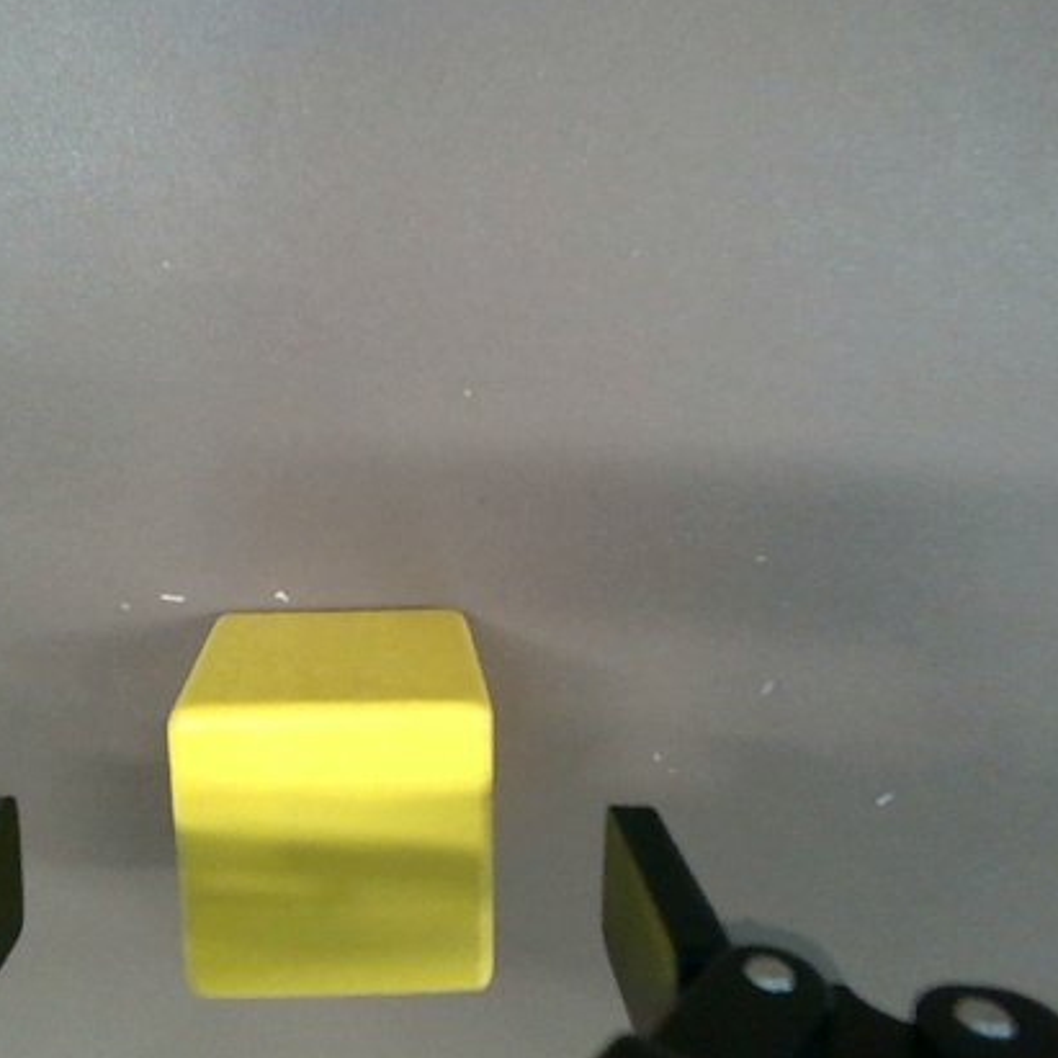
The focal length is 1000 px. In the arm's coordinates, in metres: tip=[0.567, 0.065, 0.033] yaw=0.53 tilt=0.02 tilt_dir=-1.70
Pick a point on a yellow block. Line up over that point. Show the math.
Yellow block: pixel (333, 801)
Going straight down, the gripper lands at: (321, 829)
Offset right in the image ≈ 0.003 m
Offset up in the image ≈ 0.009 m
Image right, in the arm's axes = (cos(yaw), sin(yaw)) = (cos(0.53), sin(0.53)) = (0.863, 0.506)
Image up, in the arm's axes = (-sin(yaw), cos(yaw)) = (-0.506, 0.863)
Move = offset right * image right + offset up * image up = 0.003 * (0.863, 0.506) + 0.009 * (-0.506, 0.863) = (-0.002, 0.009) m
Goal = tip + move = (0.567, 0.065) + (-0.002, 0.009) = (0.565, 0.074) m
Distance to move = sqrt((-0.002)^2 + 0.009^2) = 0.009 m
Lined up before the move (within 0.02 m)? 0.009 < 0.02, so yes
